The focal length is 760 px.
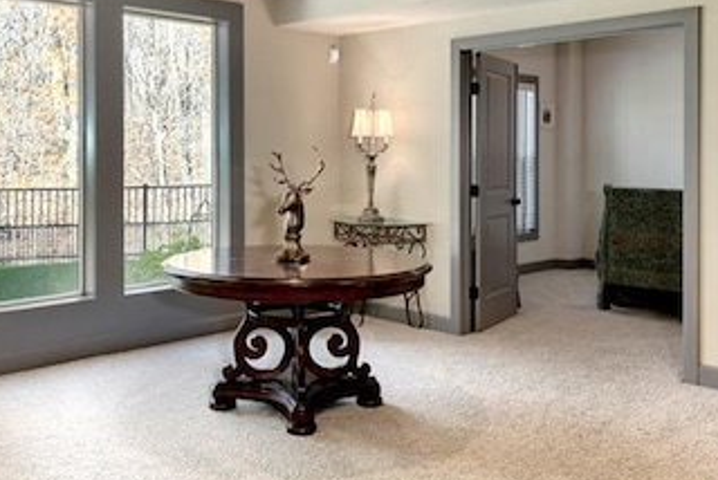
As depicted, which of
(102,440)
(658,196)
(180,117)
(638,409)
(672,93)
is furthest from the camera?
(672,93)

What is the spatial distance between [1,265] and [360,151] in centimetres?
279

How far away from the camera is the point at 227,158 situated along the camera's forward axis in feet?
17.4

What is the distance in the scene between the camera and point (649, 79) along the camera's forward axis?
7.80 m

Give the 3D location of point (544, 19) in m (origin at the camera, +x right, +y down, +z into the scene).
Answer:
(1.16, -1.40, 4.77)

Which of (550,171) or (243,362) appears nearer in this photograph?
(243,362)

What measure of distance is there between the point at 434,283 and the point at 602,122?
3.68 meters

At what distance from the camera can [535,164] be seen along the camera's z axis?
825 cm

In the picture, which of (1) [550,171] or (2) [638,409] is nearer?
(2) [638,409]

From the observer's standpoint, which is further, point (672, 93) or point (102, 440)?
point (672, 93)

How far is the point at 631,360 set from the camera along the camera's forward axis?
4896mm

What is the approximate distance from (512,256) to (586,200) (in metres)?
2.78

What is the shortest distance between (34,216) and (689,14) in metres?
3.89

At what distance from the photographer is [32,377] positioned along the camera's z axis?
4246 millimetres

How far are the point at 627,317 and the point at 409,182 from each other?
202 centimetres

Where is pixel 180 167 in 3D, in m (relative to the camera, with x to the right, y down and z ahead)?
(-1.23, -0.51, 5.17)

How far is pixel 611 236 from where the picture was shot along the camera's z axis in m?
6.36

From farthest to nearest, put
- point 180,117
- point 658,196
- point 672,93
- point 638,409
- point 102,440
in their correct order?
1. point 672,93
2. point 658,196
3. point 180,117
4. point 638,409
5. point 102,440

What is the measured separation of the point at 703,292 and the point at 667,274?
5.67 ft

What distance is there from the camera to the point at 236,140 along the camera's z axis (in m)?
5.31

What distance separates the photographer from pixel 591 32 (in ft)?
15.1

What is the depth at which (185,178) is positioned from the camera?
5.21 metres

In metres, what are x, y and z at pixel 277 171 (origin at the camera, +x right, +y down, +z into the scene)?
(-0.62, -0.52, 5.62)
